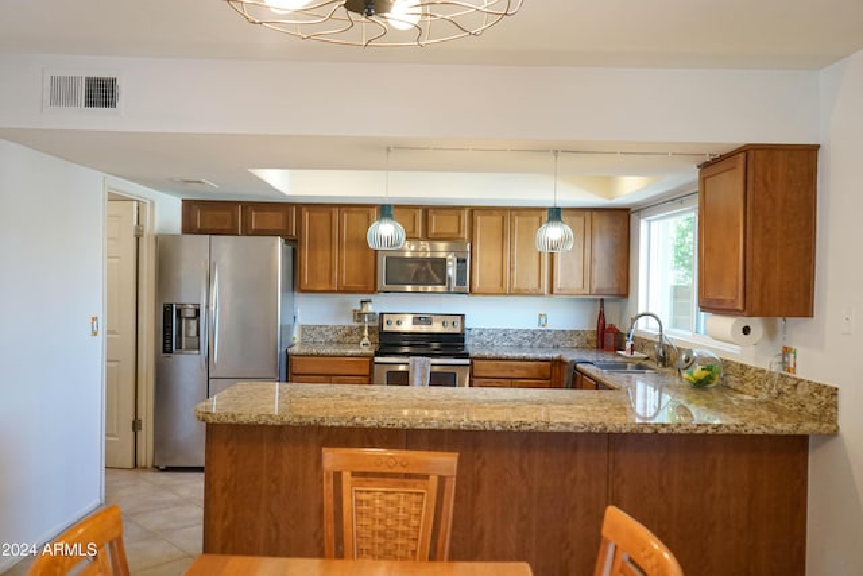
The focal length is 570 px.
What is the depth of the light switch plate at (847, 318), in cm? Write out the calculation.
Edges: (847, 306), (847, 334)
Real size ≈ 10.8 cm
Size in the image = 334 - 306 = 28 px
Depth = focal length * real size / size in the image = 570 * 10.8 / 28 = 219.9 cm
